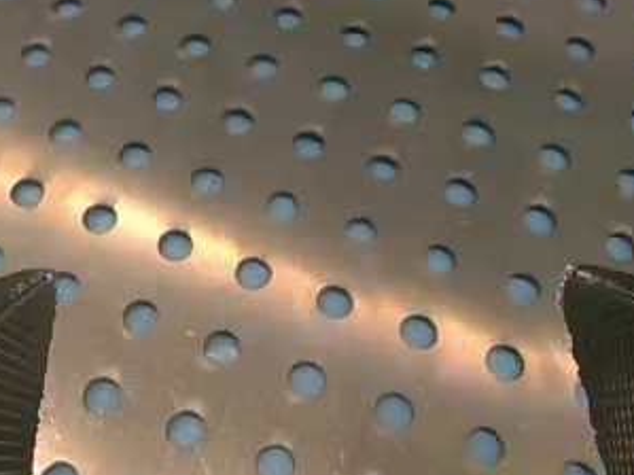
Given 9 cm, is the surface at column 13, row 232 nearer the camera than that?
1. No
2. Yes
1.
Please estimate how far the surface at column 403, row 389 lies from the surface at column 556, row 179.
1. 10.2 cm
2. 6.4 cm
2.
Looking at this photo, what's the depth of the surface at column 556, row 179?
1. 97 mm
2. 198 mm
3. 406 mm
2.
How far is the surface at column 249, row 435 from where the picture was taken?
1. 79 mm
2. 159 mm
2.
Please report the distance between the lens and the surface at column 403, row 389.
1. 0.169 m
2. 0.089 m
1.
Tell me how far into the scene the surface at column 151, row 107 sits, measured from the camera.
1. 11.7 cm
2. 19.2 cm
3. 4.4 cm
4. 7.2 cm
2.
